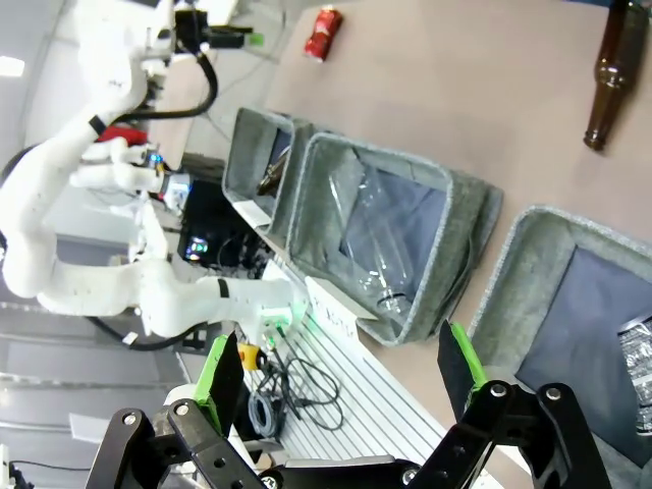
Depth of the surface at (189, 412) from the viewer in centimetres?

10.0

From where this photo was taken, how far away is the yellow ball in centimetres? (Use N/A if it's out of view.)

N/A

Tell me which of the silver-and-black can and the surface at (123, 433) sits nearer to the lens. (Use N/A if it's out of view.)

surface at (123, 433)

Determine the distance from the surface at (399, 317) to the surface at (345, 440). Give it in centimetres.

40.0

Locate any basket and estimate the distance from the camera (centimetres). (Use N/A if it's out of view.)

(531, 265), 34.6 cm

